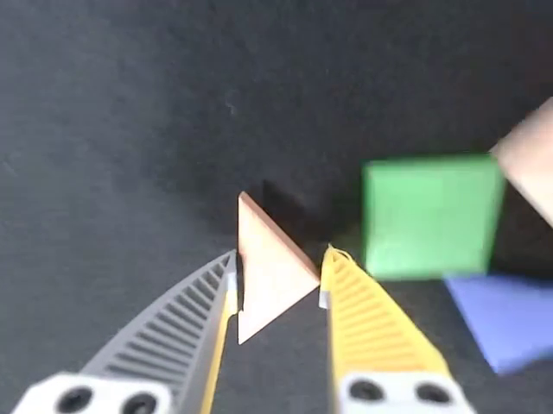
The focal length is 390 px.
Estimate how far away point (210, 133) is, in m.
0.105
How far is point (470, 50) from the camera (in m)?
0.094
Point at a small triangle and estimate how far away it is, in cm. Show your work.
Location: (279, 272)
Endpoints: (242, 267), (315, 267)
Span in the image = 315 - 242 = 73 px
Real span: about 2.1 cm
Distance from the camera = focal length * real span / span in the image = 390 * 2.1 / 73 = 11.2 cm
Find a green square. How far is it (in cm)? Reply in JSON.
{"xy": [430, 210], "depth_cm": 10.6}
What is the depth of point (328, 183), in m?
0.110
